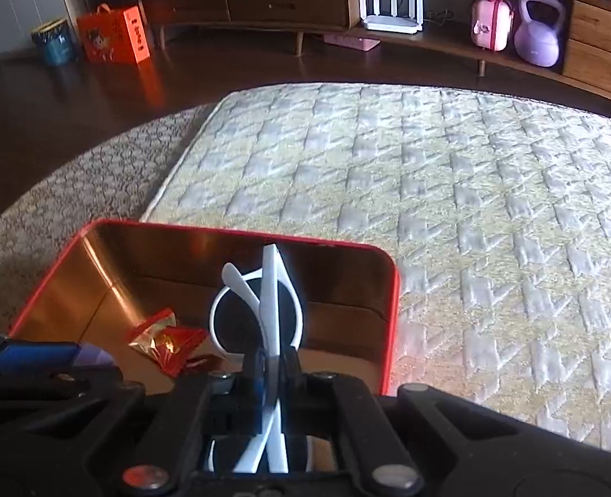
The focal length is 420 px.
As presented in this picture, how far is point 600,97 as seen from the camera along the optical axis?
47.84 inches

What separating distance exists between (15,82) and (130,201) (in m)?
2.867

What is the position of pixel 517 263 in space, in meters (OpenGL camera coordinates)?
(0.146, -0.010, -0.266)

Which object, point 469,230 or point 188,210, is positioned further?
point 188,210

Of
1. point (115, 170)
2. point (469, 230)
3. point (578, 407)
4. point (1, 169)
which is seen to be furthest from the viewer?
point (1, 169)

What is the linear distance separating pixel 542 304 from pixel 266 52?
1.871 metres

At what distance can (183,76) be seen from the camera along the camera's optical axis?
175.5cm

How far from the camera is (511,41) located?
52.01 inches

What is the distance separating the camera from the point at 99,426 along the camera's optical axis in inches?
2.61

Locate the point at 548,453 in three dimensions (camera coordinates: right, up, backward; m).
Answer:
(0.042, -0.034, -0.057)

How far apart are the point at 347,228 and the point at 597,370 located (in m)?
0.197

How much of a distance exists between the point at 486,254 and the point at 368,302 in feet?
0.356

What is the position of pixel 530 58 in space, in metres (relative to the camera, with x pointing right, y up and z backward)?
(0.816, 0.673, -1.252)

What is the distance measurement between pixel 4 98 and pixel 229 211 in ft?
8.838

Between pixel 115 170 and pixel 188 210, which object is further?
pixel 115 170

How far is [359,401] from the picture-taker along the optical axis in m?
0.084

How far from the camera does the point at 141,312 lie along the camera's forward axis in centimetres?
26.0

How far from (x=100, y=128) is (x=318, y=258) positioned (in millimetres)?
1633

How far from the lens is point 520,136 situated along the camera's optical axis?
373 millimetres

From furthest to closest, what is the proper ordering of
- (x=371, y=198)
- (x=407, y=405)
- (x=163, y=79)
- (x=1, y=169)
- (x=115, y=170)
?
(x=163, y=79) > (x=1, y=169) > (x=115, y=170) > (x=371, y=198) > (x=407, y=405)

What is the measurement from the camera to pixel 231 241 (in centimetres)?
21.9

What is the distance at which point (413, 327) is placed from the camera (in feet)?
0.787

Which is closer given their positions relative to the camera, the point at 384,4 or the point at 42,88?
the point at 384,4
